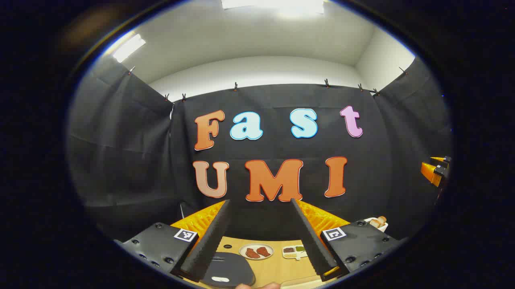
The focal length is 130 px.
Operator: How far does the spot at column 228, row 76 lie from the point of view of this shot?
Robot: Depth: 52.0 inches.
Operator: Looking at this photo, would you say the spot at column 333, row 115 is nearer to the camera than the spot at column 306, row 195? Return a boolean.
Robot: false
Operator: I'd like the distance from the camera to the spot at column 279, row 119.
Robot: Around 35.2 inches.
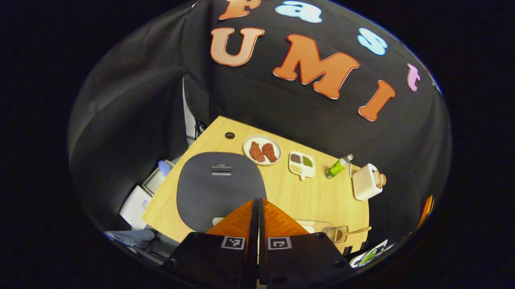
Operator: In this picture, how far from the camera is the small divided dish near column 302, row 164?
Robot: 27.5 inches or so.
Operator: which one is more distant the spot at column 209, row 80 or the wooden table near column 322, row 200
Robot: It's the spot at column 209, row 80.
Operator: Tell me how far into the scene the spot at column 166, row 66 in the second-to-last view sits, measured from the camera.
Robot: Roughly 51.4 inches from the viewpoint.
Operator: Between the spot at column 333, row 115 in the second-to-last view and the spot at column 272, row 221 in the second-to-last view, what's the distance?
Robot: My estimate is 39.1 inches.
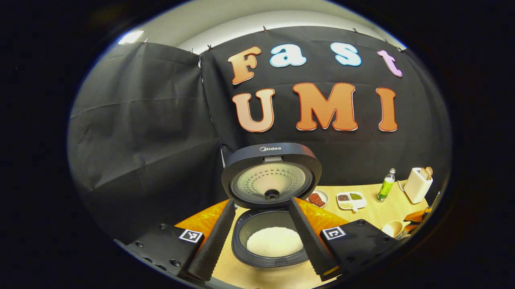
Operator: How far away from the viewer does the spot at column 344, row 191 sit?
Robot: Around 24.7 inches.
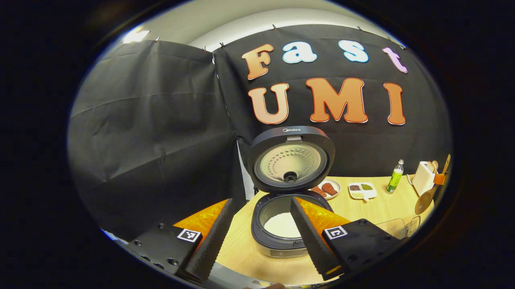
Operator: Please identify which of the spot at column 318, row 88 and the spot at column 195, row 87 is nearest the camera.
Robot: It looks like the spot at column 318, row 88 is nearer.
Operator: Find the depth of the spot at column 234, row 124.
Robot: Depth: 41.2 inches.
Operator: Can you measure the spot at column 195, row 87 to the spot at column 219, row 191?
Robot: They're about 38.9 inches apart.
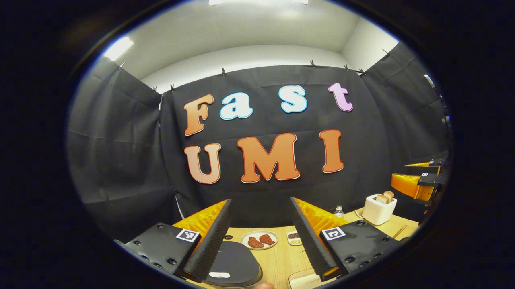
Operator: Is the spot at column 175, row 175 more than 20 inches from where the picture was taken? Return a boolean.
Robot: true
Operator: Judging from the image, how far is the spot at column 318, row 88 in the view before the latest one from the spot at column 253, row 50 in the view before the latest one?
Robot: I'd say 23.5 inches.
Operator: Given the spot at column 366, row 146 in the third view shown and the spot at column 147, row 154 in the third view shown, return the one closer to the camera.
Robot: Should be the spot at column 147, row 154 in the third view shown.
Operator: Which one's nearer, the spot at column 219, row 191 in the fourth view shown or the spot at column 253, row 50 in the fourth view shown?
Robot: The spot at column 253, row 50 in the fourth view shown.
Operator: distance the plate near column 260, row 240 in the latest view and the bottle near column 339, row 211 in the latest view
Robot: That's roughly 19.7 inches.
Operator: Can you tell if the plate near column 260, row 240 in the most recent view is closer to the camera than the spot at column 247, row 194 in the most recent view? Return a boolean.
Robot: true
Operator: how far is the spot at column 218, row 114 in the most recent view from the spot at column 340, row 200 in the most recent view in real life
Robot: They're about 45.1 inches apart.
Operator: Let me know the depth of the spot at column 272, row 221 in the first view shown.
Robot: The depth is 28.7 inches.
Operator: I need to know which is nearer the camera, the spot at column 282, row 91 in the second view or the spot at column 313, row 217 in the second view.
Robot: The spot at column 313, row 217 in the second view is closer.
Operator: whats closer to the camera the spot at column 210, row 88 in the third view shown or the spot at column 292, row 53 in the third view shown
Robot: the spot at column 292, row 53 in the third view shown
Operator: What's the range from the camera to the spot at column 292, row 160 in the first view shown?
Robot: Roughly 31.8 inches from the viewpoint.
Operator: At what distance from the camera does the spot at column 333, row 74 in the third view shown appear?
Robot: The camera is 22.0 inches from the spot at column 333, row 74 in the third view shown.
